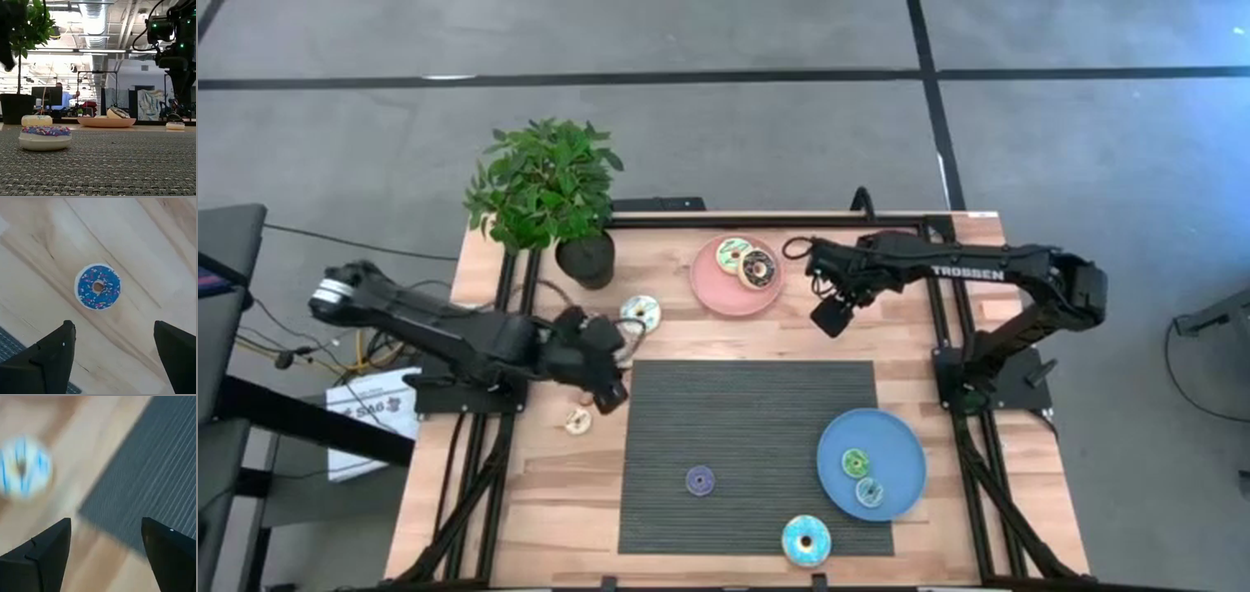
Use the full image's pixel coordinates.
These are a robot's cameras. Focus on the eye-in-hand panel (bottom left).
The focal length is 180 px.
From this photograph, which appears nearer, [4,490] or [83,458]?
[4,490]

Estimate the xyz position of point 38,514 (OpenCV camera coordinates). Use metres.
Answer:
(-0.084, 0.029, 0.245)

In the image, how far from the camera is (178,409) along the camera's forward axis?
277mm

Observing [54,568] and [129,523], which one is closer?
[54,568]

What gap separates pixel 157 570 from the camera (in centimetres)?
8.7

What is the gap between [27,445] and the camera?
0.236 m

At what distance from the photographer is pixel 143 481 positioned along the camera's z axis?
253mm

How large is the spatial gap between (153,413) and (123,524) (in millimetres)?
177

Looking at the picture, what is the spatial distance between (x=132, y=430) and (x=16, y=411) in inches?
7.39

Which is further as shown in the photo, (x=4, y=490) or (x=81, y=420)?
(x=81, y=420)

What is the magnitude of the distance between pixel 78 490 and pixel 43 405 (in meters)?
0.152

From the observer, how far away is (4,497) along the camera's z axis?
251 millimetres

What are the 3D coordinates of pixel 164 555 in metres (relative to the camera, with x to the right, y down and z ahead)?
(0.030, 0.028, 0.080)

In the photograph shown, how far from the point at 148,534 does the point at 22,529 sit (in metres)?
0.200

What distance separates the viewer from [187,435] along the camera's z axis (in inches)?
10.52

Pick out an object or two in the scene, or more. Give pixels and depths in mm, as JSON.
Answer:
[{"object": "white-and-blue striped donut", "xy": [21, 465], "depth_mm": 237}]

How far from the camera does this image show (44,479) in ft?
0.751

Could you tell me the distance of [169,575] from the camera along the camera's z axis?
76 millimetres
